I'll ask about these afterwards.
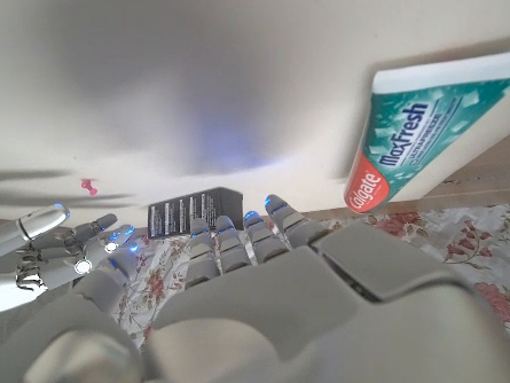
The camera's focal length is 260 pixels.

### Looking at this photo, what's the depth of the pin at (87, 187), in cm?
24

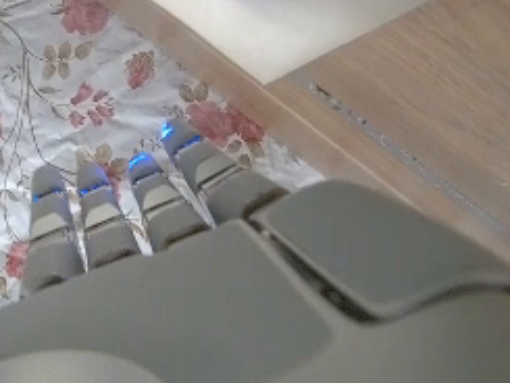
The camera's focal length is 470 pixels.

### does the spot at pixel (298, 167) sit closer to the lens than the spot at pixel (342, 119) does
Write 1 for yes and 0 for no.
0

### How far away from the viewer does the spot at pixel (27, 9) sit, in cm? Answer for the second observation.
52

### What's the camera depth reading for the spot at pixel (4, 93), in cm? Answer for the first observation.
11

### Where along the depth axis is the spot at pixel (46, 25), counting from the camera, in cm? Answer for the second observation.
53

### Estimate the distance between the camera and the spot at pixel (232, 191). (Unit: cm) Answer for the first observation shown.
29

